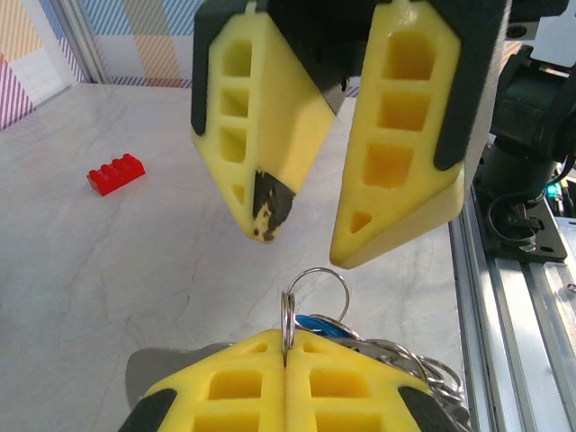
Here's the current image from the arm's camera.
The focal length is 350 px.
- lens-to-spot at x=568, y=246 distance: 344 mm
- lens-to-spot at x=373, y=250 distance: 90 mm
- lens-to-spot at x=317, y=390 distance: 71 mm
- lens-to-spot at x=544, y=165 distance: 337 mm
